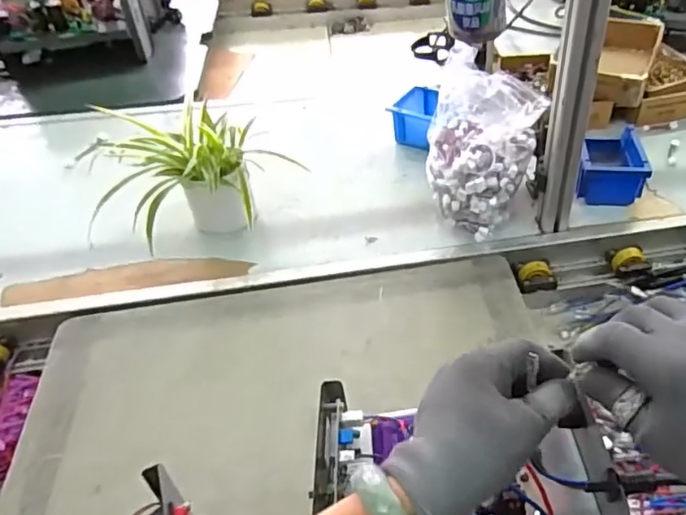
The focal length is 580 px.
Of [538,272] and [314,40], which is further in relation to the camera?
[314,40]

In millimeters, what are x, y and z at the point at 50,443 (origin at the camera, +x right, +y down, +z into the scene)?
(-308, 203, 699)

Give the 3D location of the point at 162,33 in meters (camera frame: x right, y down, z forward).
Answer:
(-0.422, -0.542, 1.505)

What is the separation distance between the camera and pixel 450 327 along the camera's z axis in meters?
0.739

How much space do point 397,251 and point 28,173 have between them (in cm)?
84.2

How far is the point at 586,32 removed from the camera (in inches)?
24.32

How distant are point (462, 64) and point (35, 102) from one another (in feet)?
3.125

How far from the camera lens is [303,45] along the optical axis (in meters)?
1.601

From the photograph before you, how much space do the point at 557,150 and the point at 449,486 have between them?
55.4 centimetres

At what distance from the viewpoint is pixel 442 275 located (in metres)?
0.800

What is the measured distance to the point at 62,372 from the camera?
2.536ft

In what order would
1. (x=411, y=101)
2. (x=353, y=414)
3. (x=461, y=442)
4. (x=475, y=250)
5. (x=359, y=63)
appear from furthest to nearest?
1. (x=359, y=63)
2. (x=411, y=101)
3. (x=475, y=250)
4. (x=353, y=414)
5. (x=461, y=442)

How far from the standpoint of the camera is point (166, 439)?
0.690 metres

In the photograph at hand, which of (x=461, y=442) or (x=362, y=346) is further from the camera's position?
(x=362, y=346)

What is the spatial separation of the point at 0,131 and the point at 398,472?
1251 millimetres

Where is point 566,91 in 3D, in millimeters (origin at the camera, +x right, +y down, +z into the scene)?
(276, -205, 670)

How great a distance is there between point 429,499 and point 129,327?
60.0 cm

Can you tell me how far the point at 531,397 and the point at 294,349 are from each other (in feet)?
1.427

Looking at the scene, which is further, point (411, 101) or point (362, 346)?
point (411, 101)

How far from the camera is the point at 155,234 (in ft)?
3.052

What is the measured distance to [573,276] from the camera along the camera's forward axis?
33.01 inches

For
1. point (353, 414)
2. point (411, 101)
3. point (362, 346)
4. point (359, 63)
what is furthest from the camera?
point (359, 63)

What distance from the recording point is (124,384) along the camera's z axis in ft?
2.431
